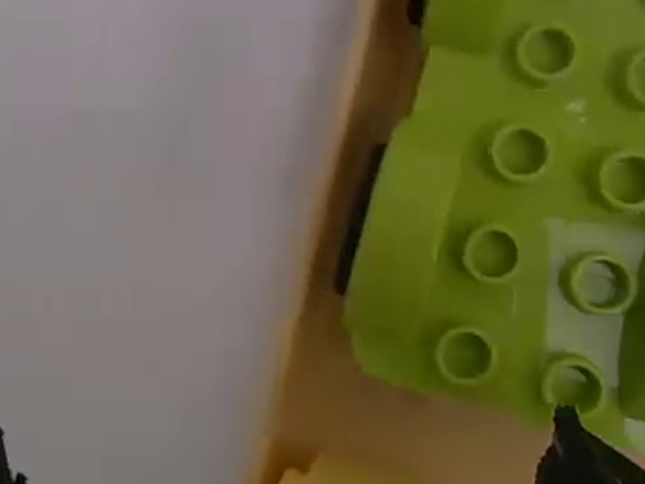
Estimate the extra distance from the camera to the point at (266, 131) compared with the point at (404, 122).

0.9 in

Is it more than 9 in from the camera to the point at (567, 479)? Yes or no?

no

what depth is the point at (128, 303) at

5.9 in

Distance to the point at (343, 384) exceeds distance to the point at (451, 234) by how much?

0.8 in

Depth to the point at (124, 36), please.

5.9 in

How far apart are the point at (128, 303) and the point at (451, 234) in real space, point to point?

2.7 in

